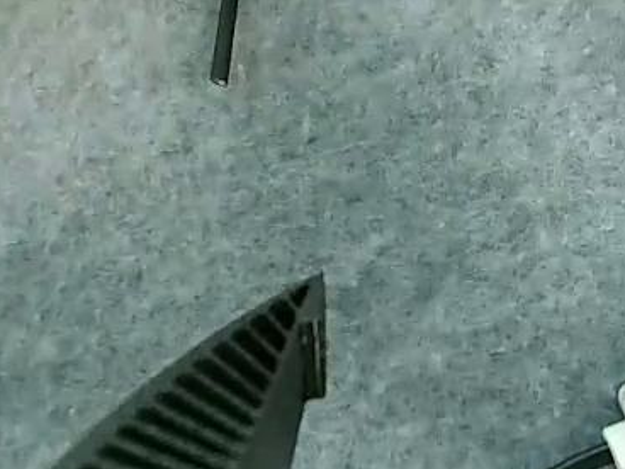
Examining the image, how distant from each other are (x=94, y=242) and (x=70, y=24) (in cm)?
7.2

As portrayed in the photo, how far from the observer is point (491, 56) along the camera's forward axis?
0.717 feet

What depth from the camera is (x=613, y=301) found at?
20.2 cm

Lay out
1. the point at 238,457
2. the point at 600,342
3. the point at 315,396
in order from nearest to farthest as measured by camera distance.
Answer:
the point at 238,457
the point at 315,396
the point at 600,342

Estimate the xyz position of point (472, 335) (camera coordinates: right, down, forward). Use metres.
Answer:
(0.044, 0.028, 0.209)

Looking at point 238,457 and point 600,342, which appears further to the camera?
point 600,342

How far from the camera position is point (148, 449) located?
9.4 cm

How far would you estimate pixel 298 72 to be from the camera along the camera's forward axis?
230 millimetres

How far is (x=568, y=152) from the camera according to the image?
21.0 centimetres

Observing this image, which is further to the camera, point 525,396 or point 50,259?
point 50,259

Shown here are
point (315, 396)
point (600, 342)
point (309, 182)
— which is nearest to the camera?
point (315, 396)

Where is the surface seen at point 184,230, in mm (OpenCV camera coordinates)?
(-38, -1, 230)

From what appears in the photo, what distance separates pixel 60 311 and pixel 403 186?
10.8 centimetres

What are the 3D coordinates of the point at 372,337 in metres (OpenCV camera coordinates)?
(0.017, 0.028, 0.214)

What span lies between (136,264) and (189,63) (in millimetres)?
63

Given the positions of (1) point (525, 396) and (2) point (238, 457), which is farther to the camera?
(1) point (525, 396)

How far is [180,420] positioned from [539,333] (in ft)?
0.433

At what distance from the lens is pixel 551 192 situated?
0.209 m

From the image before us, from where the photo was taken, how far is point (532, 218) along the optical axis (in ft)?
0.687

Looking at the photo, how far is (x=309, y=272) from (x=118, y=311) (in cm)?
5.8

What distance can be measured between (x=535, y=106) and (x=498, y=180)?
0.080ft

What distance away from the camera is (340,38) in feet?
0.752

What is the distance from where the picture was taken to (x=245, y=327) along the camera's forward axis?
0.379 ft
